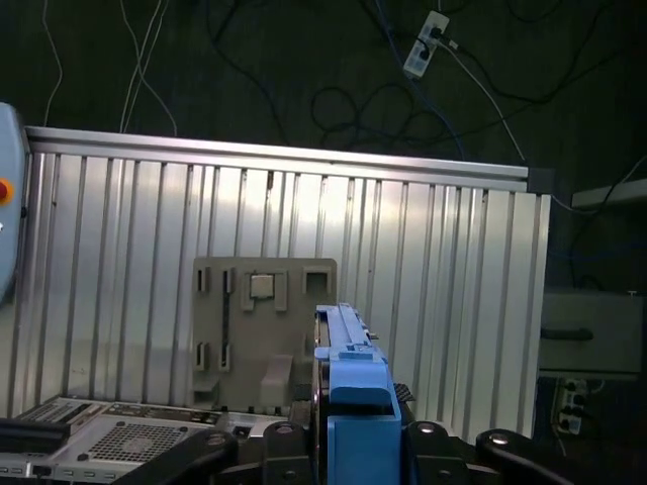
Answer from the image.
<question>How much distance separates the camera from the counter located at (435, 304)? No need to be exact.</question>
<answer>0.59 m</answer>
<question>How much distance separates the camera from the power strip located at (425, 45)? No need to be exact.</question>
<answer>1.41 m</answer>
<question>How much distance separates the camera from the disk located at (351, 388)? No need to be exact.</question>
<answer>0.12 m</answer>
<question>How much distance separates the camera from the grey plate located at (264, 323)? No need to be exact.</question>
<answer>0.58 m</answer>
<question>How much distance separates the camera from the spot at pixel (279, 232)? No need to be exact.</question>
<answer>0.59 m</answer>
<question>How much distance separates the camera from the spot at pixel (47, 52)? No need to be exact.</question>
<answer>1.47 m</answer>
